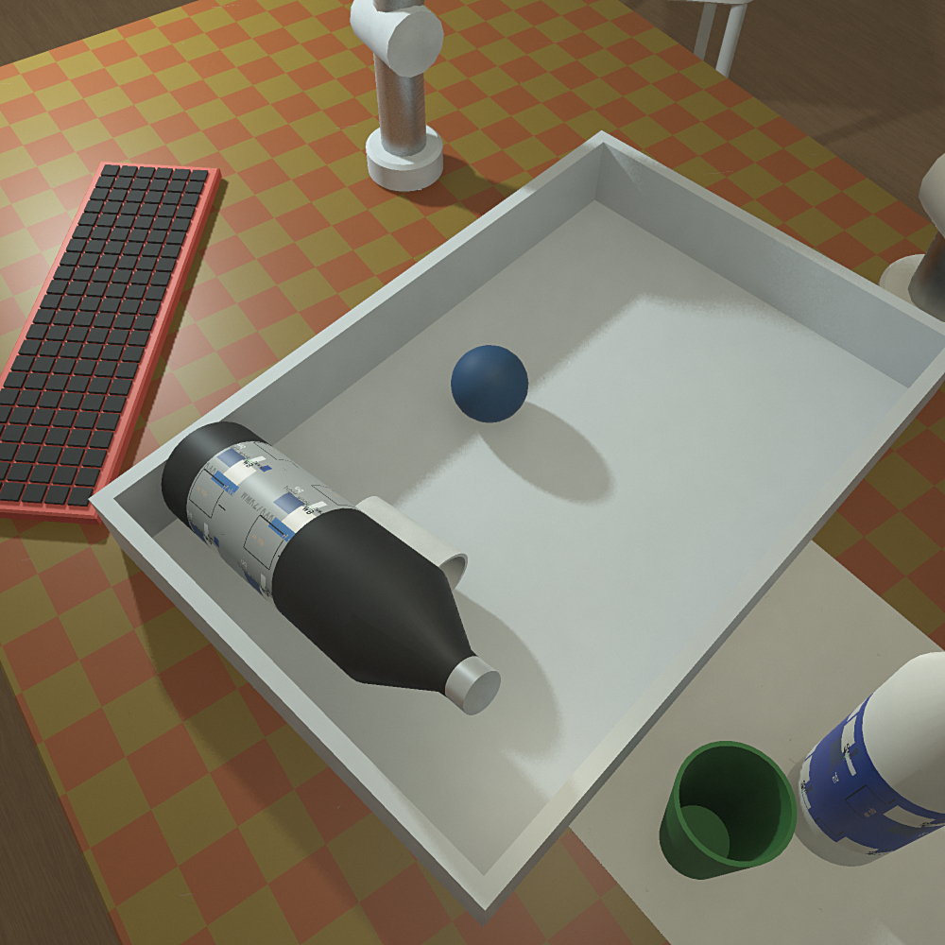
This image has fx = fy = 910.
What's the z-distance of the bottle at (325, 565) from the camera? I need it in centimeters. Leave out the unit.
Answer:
56.5
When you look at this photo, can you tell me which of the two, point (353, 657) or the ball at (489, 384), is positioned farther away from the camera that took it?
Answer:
ball at (489, 384)
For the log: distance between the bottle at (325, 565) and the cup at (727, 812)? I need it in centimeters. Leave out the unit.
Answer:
31.3
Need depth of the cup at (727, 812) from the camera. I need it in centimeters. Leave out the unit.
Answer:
60.3
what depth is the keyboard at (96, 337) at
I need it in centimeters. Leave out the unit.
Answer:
83.1
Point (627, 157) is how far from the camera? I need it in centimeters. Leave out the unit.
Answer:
88.9
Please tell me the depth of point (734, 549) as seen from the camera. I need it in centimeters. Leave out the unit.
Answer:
73.1
